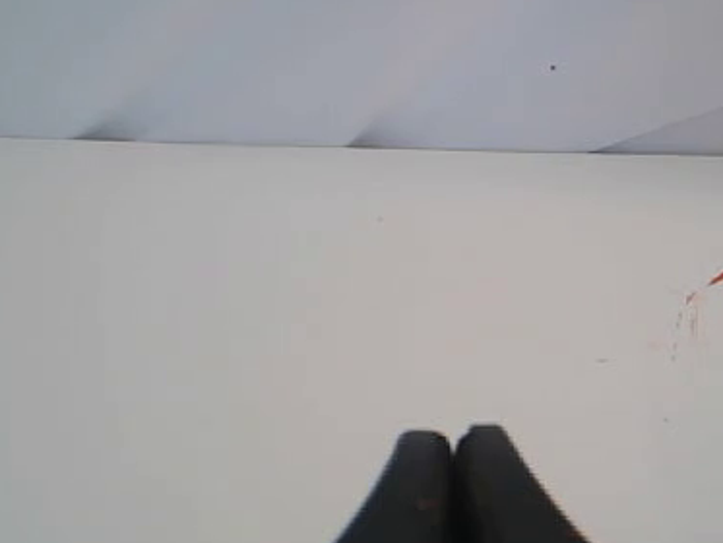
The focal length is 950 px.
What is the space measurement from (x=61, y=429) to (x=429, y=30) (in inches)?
13.33

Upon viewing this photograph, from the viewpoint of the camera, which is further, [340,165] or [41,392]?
[340,165]

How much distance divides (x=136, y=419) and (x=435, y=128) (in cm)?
31.1

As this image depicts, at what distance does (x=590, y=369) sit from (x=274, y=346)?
15.2 cm

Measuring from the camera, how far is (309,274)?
0.523 meters

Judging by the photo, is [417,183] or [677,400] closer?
[677,400]

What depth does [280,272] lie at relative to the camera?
1.727 ft

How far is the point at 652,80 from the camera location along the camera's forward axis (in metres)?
0.613

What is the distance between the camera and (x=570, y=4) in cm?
59.4

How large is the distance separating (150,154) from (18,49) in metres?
0.105

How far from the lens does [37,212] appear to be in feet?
1.979

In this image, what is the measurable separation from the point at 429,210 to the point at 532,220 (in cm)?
6.4

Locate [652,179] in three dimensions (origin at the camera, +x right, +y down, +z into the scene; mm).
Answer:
(189, -60, 609)

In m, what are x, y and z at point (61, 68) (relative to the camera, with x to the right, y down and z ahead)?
(-0.198, -0.135, 0.660)

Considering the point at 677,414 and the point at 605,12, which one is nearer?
the point at 677,414

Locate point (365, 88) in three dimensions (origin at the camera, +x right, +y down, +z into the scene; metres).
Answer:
(0.003, -0.122, 0.637)

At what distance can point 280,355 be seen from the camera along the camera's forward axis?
459 millimetres

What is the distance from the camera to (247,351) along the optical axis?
1.521 ft

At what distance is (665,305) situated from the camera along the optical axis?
1.572ft

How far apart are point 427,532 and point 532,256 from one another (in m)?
0.445

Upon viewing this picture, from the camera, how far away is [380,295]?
0.502 meters
